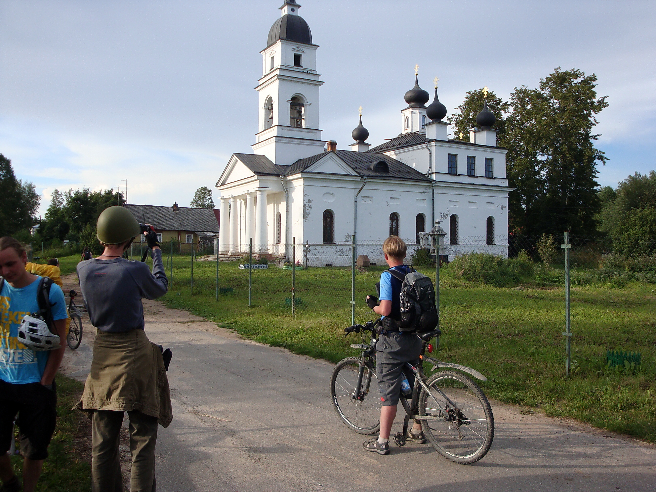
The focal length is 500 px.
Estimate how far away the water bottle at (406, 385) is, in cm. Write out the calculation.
Edges: (401, 375), (409, 396)
Physical span ≈ 20.3 cm
Apparent span = √((409 − 401)² + (396 − 375)²) = 22 px
Depth = focal length × physical span / apparent span = 500 × 20.3 / 22 = 461.4 cm
